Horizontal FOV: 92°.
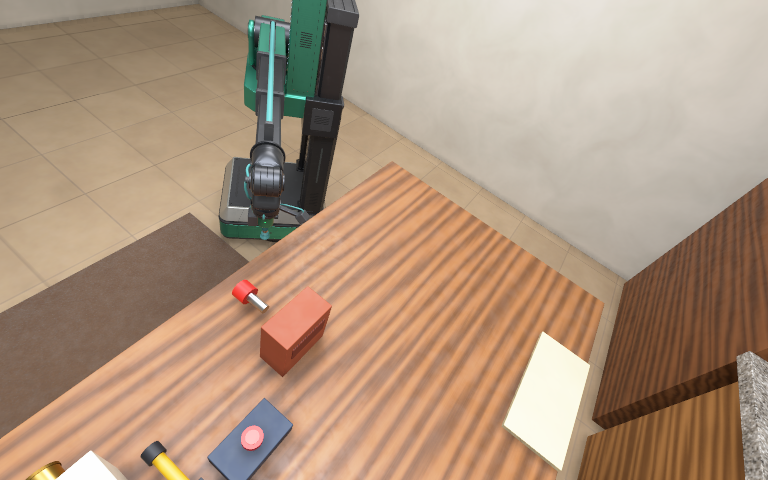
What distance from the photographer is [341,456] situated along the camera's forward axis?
33.25 inches

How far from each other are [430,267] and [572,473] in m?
1.337

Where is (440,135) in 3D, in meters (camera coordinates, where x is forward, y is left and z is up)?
(3.004, -0.455, 0.842)

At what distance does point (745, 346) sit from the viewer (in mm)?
1380

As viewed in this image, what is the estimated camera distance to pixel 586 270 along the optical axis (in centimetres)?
272.1

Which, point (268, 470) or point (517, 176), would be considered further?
point (517, 176)

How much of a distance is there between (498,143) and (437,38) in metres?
0.856

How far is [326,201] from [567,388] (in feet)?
5.889

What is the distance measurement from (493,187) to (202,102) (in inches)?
91.46

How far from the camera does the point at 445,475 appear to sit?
0.876m

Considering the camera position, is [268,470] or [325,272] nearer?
[268,470]

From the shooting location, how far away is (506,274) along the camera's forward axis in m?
1.348

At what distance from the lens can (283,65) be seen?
4.152ft

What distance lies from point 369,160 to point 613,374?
2.099 m

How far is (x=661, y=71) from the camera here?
2.029 metres

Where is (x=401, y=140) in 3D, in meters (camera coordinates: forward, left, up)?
(3.163, -0.149, 0.844)

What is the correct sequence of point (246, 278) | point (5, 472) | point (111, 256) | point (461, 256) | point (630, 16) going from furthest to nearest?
1. point (630, 16)
2. point (111, 256)
3. point (461, 256)
4. point (246, 278)
5. point (5, 472)

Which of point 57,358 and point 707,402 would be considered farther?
point 57,358

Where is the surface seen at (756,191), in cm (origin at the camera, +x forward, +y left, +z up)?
(198.1, -198.0, 25.8)

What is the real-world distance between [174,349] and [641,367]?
6.819ft

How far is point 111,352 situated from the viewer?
1.562 m

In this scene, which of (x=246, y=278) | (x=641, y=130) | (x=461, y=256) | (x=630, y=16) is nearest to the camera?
(x=246, y=278)

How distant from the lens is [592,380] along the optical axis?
212.4 centimetres
